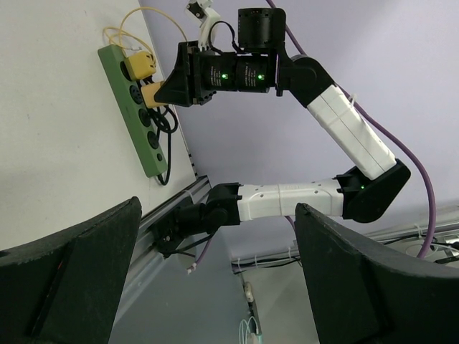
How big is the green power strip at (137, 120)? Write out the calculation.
Real span ≈ 24.6 cm
Edge pixels: (108, 45), (159, 174)
Span in pixels = √((159 - 108)² + (174 - 45)²) = 139 px
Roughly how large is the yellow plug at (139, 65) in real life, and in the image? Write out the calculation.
Real span ≈ 5.1 cm
Edge pixels: (127, 70), (153, 61)
Span in pixels = √((153 - 127)² + (70 - 61)²) = 28 px
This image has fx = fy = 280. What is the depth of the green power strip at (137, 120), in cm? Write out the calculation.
Distance from the camera = focal length × real span / span in pixels = 280 × 24.6 / 139 = 49.6 cm
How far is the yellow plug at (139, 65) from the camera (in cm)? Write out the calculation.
Distance from the camera = focal length × real span / span in pixels = 280 × 5.1 / 28 = 51.0 cm
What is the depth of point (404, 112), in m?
0.743
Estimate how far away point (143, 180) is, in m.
0.533
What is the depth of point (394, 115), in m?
0.749
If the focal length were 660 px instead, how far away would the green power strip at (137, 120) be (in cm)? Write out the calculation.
Distance from the camera = focal length × real span / span in pixels = 660 × 24.6 / 139 = 116.8 cm
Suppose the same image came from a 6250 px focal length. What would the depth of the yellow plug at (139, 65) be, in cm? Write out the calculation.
Distance from the camera = focal length × real span / span in pixels = 6250 × 5.1 / 28 = 1138.4 cm
